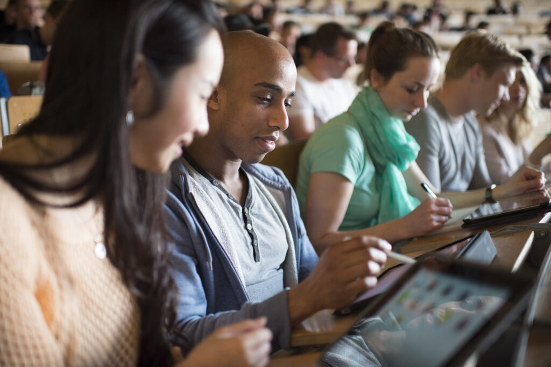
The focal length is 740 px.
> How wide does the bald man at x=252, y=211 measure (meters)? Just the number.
0.45
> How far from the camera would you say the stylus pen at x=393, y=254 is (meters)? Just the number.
1.27
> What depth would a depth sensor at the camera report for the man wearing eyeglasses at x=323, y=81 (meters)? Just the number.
3.32
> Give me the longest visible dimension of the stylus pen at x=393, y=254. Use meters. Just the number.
0.13
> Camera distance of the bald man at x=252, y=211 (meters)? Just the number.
1.52
